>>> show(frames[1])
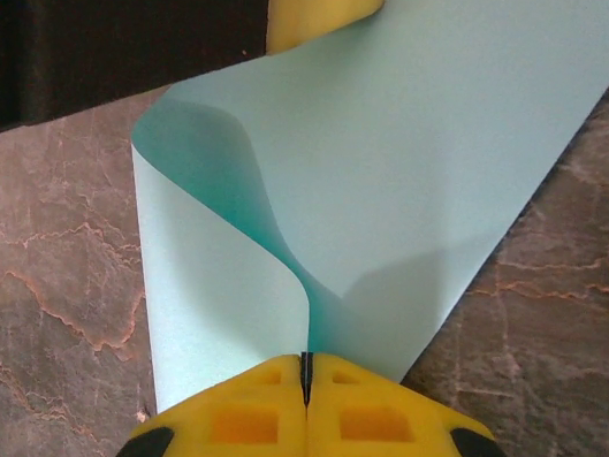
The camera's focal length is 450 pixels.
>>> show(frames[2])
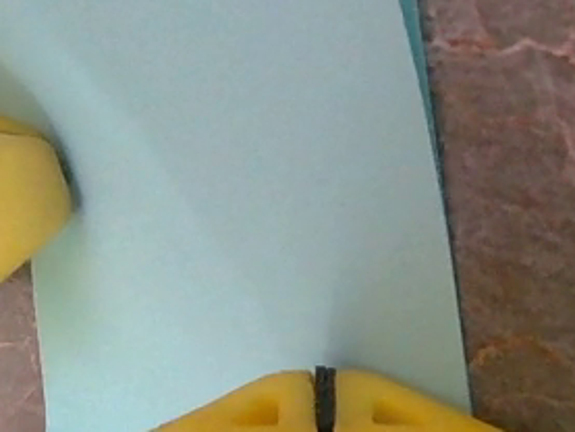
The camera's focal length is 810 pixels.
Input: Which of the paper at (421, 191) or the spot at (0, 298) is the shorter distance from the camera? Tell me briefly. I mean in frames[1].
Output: The paper at (421, 191), I think.
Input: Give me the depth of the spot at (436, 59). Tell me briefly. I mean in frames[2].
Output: Estimated at 74 millimeters.
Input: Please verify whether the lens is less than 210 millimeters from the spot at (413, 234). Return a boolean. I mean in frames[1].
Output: True
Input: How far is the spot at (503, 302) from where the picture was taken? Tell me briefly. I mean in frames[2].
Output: Depth: 77 millimeters.
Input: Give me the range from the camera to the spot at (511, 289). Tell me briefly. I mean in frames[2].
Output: That's 76 millimeters.
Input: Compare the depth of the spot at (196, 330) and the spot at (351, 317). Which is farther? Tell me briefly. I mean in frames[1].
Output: The spot at (196, 330) is further away.
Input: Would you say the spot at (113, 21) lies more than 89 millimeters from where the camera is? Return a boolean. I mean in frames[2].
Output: True
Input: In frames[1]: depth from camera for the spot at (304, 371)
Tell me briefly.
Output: Roughly 84 millimeters from the viewpoint.
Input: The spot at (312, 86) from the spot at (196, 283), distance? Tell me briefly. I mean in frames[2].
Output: approx 38 millimeters
